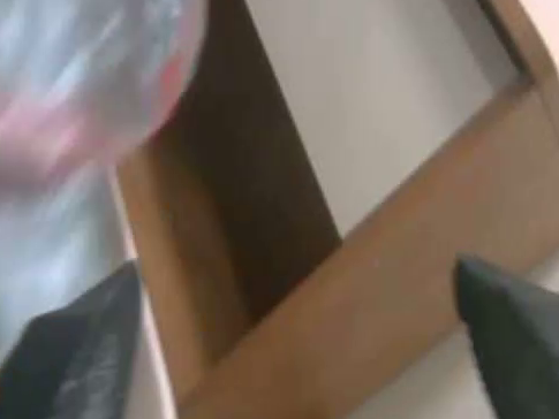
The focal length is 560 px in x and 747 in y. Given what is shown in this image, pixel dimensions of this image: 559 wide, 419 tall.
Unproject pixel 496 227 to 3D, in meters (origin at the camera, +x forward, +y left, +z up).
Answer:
(0.517, -0.194, -0.013)

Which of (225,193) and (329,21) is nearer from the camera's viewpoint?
(329,21)

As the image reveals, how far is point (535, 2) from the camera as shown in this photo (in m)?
0.70

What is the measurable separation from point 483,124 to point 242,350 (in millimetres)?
231

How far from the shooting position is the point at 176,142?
2.506 feet

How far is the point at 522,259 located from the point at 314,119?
0.984 ft

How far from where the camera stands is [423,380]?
2.391ft

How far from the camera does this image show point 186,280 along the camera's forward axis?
25.42 inches

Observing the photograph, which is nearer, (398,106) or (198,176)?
(398,106)

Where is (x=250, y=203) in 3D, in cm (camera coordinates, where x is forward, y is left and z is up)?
(83.6, 4.6, 0.5)

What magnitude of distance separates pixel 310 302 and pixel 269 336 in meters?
0.04

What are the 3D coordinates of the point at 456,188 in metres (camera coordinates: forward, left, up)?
(0.424, -0.130, 0.011)

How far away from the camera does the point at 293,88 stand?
479mm

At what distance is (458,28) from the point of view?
1.336ft

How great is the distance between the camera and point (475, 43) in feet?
1.31

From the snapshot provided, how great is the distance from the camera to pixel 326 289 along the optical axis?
1.462 feet

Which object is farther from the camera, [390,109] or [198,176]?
[198,176]

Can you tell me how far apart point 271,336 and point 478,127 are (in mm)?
203

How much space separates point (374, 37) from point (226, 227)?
0.37 metres

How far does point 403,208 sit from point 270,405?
0.878ft

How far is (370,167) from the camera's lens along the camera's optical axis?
0.43 m
